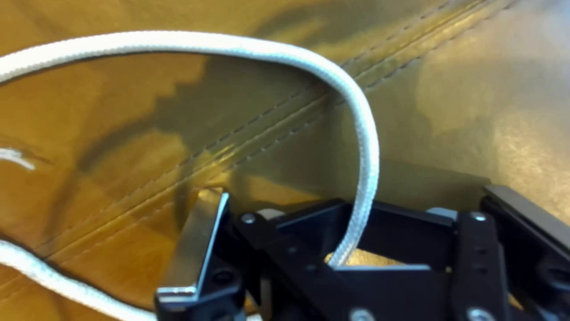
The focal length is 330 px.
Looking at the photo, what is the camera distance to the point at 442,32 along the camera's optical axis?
0.399ft

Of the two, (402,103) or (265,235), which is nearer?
(265,235)

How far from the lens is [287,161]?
13.5 cm

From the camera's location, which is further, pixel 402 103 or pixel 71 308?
pixel 71 308

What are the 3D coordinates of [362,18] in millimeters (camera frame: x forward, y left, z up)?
(118, -28, 51)

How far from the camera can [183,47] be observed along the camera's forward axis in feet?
0.378

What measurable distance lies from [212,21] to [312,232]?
0.284 ft

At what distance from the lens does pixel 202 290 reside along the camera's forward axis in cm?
8.8

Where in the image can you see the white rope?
[368,152]

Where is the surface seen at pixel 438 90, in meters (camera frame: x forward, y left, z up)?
(0.128, -0.061, 0.028)

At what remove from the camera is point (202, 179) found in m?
0.135

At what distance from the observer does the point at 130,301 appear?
153 mm

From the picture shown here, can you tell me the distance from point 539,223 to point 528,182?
0.045 m

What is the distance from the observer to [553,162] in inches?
5.55

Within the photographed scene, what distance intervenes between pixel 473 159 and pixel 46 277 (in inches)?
7.49

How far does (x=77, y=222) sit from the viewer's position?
0.451ft

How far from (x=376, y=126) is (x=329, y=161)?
2.3 cm
